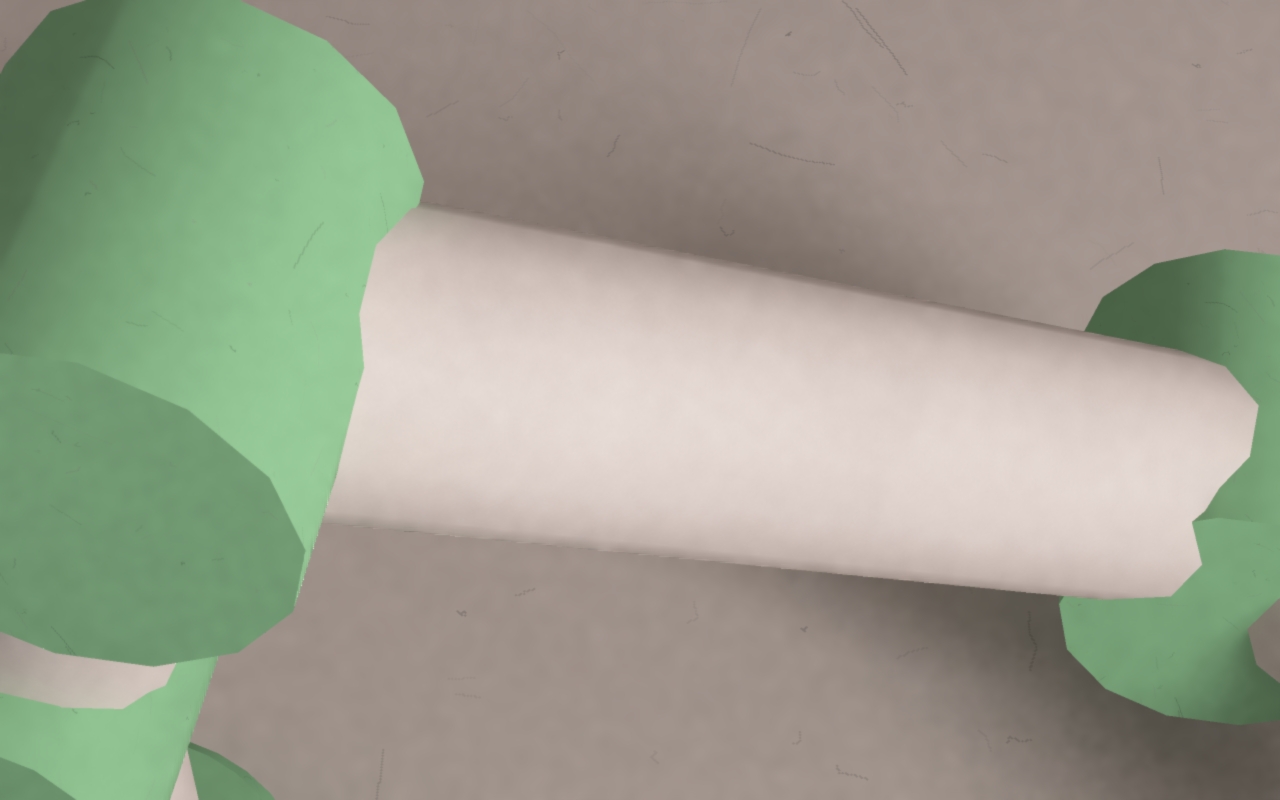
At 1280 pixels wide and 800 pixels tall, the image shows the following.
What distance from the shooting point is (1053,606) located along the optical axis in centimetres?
82.0

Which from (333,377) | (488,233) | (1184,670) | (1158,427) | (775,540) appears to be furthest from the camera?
(1184,670)

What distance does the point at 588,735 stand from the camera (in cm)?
78.6

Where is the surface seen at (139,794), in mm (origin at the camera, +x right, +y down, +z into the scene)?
(-114, 90, 583)

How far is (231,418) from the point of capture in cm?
46.2

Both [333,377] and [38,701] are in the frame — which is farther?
[38,701]

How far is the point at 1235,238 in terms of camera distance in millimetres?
930

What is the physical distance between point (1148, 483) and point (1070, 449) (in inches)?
1.26

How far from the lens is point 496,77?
98.5 cm

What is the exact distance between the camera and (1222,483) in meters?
0.682

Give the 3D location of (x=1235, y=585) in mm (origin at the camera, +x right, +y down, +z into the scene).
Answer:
(161, 50, 694)

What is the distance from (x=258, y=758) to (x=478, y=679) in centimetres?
7.2

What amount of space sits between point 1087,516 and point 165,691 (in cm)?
23.4

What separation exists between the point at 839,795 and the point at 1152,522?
0.505 ft

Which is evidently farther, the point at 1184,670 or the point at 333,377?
the point at 1184,670

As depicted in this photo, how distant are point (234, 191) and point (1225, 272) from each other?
34.7 cm

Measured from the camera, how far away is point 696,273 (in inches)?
22.99

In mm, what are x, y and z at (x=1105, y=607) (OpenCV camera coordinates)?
(129, 57, 711)

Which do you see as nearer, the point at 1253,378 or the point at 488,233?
the point at 488,233

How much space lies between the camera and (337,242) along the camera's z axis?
1.646 ft

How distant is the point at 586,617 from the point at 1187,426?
0.729 feet

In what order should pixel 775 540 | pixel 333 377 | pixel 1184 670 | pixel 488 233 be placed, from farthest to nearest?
pixel 1184 670, pixel 775 540, pixel 488 233, pixel 333 377

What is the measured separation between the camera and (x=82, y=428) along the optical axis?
1.520 ft
